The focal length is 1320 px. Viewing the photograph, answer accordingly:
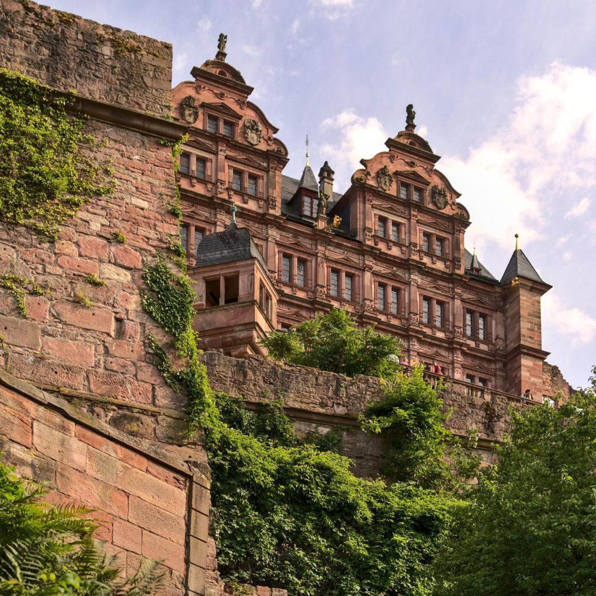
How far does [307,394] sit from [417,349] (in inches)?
989

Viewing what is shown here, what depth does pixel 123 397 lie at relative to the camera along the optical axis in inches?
634

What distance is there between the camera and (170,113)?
718 inches

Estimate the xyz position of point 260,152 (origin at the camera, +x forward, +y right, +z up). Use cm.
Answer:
(4928, -139, 544)

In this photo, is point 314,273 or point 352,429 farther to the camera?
point 314,273

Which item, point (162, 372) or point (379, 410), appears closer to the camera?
point (162, 372)

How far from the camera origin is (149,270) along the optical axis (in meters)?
17.1

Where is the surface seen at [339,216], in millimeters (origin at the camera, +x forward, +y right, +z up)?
(52906, 1668, 3281)

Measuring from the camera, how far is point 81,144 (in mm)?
17625

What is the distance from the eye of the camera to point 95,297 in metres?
16.5

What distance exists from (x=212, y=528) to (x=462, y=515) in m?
3.87

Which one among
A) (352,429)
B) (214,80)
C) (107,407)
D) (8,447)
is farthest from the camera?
(214,80)

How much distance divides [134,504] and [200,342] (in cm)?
1909

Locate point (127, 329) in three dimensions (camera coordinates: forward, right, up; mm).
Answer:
(16531, -2130, -397)

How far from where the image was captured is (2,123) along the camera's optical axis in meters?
17.1

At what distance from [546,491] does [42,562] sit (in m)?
10.4

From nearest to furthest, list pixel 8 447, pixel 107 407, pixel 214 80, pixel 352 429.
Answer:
pixel 8 447
pixel 107 407
pixel 352 429
pixel 214 80

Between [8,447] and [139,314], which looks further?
[139,314]

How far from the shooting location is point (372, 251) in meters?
50.9

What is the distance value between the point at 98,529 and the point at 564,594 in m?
6.89

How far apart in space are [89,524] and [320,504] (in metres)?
10.9

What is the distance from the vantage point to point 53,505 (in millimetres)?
12562

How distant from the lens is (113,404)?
1598 centimetres
